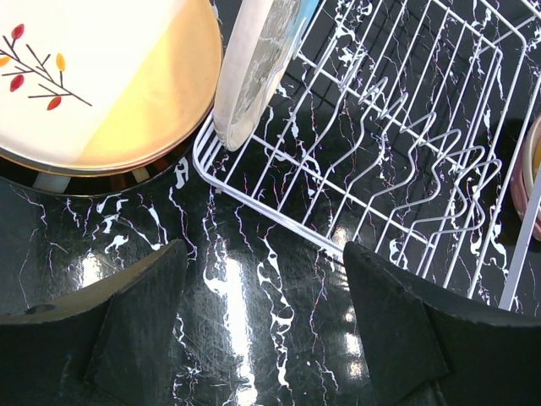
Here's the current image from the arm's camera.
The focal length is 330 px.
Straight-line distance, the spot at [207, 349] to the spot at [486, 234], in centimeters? Approximately 39 centimeters.
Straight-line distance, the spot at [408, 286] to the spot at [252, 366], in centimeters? Approximately 28 centimeters.
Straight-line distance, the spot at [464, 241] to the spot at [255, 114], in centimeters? Approximately 32 centimeters.
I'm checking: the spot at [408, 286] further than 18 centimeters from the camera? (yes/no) No.
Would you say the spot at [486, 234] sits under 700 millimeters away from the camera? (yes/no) Yes.
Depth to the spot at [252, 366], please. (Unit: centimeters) 33 centimeters, roughly.
